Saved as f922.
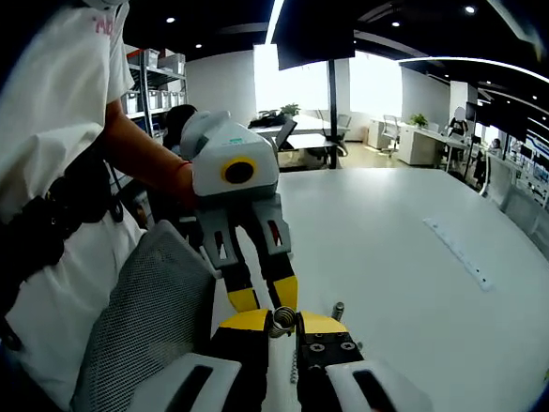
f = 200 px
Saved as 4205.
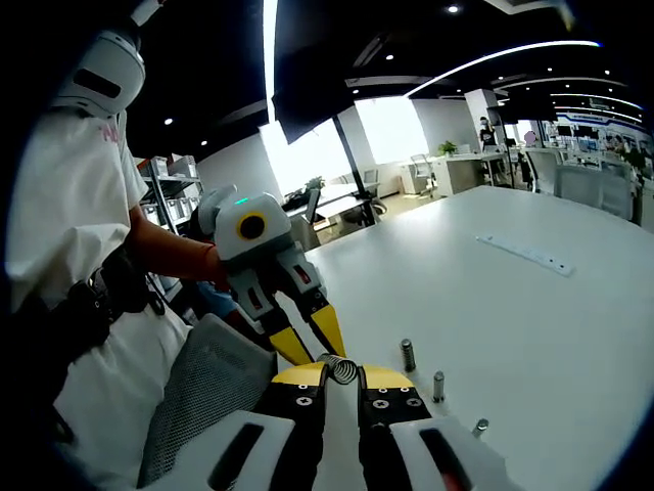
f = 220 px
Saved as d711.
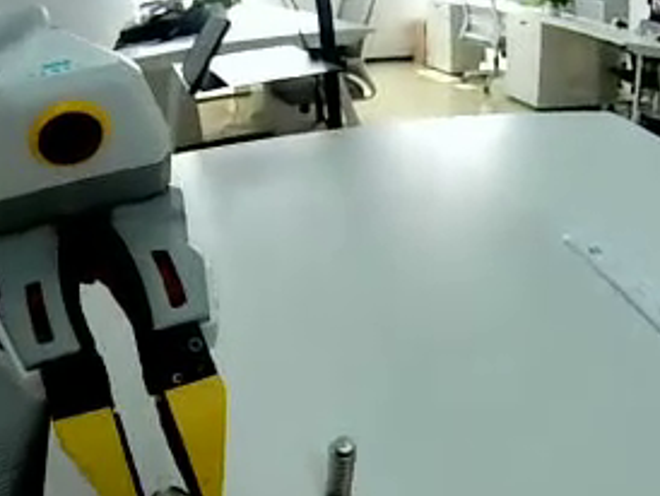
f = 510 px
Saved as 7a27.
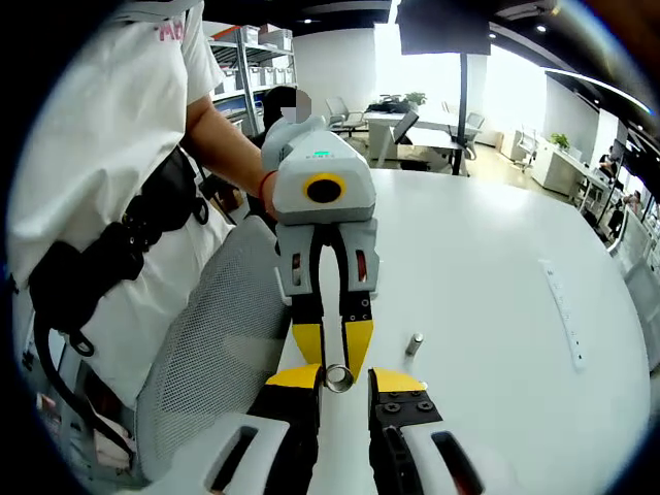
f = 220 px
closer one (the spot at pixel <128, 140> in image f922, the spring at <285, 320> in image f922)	the spring at <285, 320> in image f922
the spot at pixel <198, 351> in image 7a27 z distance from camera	23 cm
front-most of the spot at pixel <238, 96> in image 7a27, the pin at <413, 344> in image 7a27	the pin at <413, 344> in image 7a27
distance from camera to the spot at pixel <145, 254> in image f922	26 cm
